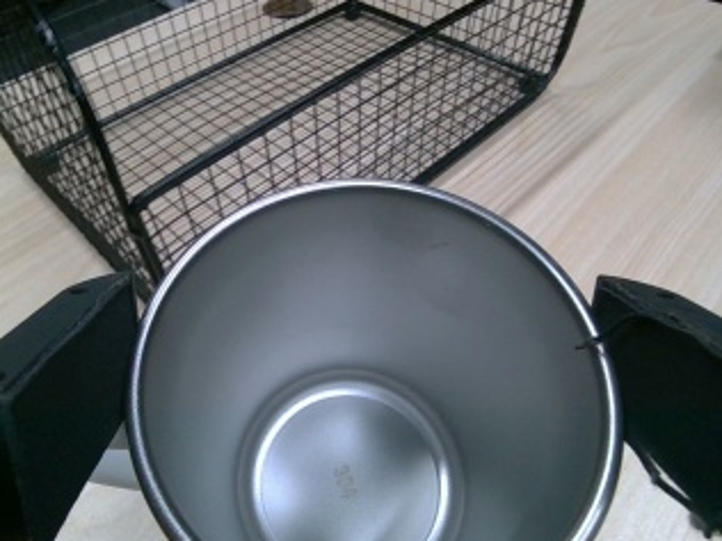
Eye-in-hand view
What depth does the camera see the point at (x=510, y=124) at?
354mm.
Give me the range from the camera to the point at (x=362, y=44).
420mm.
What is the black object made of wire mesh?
It is a wire basket.
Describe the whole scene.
The camera looks down into an empty silver-grey metal cup positioned between two black gripper fingers. Behind it, a black wire mesh basket sits on a light wood-grain surface. A small brown object is partly visible at the top edge of the view.
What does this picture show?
A metal cup is held between two black gripper fingers above a pale wooden surface, with a black wire basket behind it.
